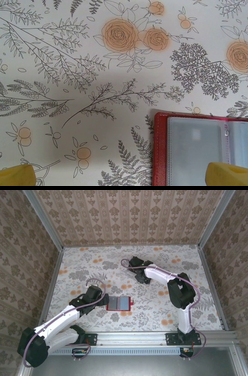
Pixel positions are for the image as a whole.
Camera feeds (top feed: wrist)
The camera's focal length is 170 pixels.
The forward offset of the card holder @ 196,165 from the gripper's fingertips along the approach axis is 5.5 cm.
